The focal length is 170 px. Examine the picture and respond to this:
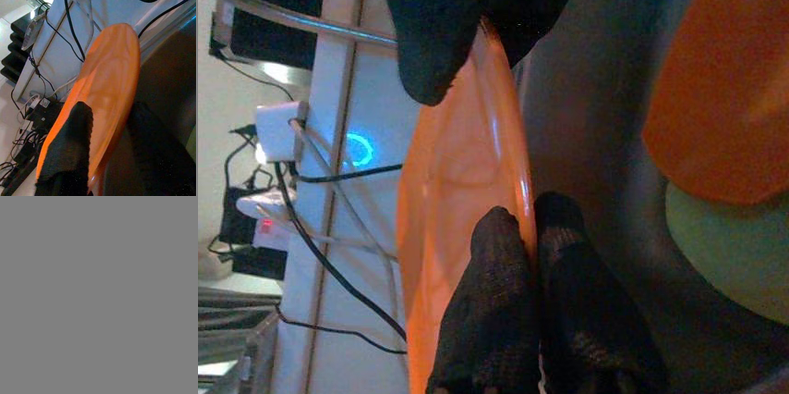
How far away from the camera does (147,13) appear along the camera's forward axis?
38.0 centimetres

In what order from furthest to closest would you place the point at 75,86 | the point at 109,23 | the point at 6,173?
the point at 6,173, the point at 109,23, the point at 75,86

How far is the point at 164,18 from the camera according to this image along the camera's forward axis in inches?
14.16

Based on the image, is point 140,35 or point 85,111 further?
point 140,35

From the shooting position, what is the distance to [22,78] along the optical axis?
708 mm

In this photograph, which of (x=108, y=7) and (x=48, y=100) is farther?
(x=48, y=100)

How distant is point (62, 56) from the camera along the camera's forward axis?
541 millimetres

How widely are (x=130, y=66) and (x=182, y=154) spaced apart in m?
0.057

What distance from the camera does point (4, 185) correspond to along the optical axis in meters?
0.579

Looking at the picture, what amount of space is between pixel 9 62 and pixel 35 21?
16.30 inches

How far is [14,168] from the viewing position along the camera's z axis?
584mm

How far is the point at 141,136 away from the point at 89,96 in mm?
160

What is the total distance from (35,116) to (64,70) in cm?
25.6

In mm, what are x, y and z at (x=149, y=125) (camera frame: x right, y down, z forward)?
(23, 13, 74)

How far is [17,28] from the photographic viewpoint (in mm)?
577

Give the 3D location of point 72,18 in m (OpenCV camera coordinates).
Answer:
(-0.070, -0.212, 0.433)

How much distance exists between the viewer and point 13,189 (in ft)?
1.840

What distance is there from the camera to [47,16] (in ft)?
1.448

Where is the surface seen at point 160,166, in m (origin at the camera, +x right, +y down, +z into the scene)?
(0.024, 0.026, 0.063)

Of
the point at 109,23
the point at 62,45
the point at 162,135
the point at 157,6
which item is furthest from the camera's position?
the point at 62,45

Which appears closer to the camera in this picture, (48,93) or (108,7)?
(108,7)

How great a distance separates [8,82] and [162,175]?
0.972 m
